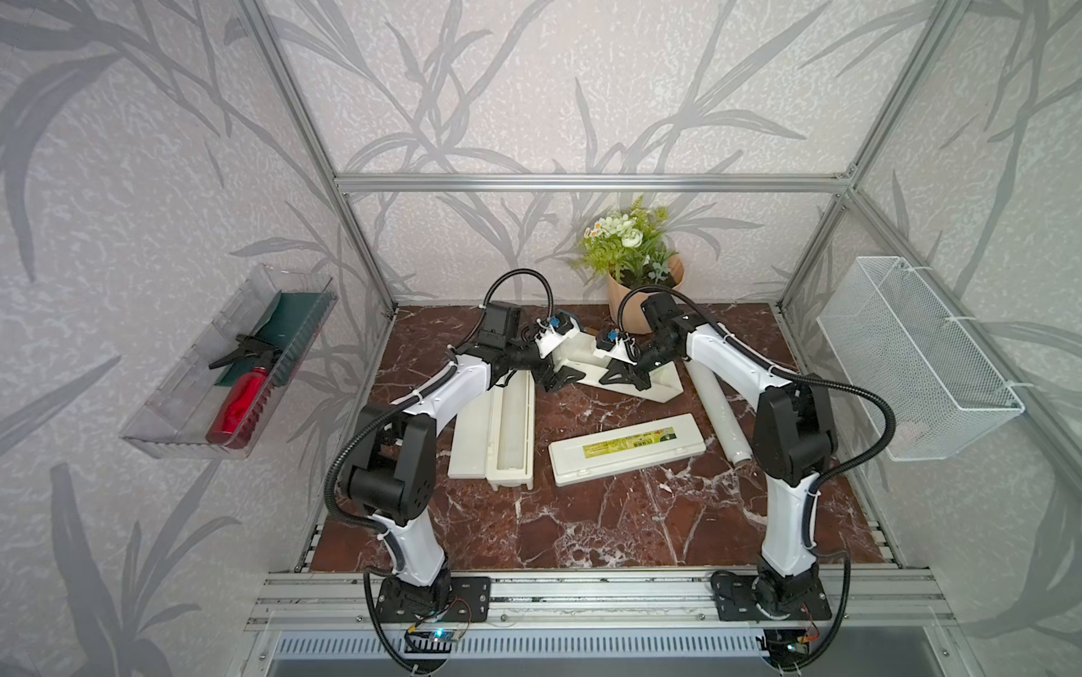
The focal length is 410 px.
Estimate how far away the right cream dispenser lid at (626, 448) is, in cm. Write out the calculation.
Edge pixels: (621, 428), (631, 469)
Actual span ~ 9.2 cm
Span in the image = sqrt((631 - 621)**2 + (469 - 428)**2) = 42 px
Depth = focal length * actual span / span in the image = 410 * 9.2 / 42 = 89.8 cm
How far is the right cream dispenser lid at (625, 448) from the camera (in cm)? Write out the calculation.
Edge pixels: (550, 466), (700, 431)
Actual span ~ 34.4 cm
Span in the image = sqrt((700 - 550)**2 + (466 - 431)**2) = 154 px
Depth = focal length * actual span / span in the image = 410 * 34.4 / 154 = 91.6 cm
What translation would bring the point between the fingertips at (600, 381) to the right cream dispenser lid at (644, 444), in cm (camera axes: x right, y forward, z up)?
10.0, 2.5, -14.2
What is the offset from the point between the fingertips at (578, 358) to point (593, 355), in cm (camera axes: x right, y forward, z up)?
2.7, -7.9, 1.0
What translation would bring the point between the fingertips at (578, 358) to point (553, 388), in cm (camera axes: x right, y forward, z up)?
-5.1, -7.2, -5.6
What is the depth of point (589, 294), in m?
1.249
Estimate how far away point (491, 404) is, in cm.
92.8
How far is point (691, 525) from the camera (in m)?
0.840
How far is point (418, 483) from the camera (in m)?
0.491
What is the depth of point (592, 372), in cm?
85.8
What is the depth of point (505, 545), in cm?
81.2
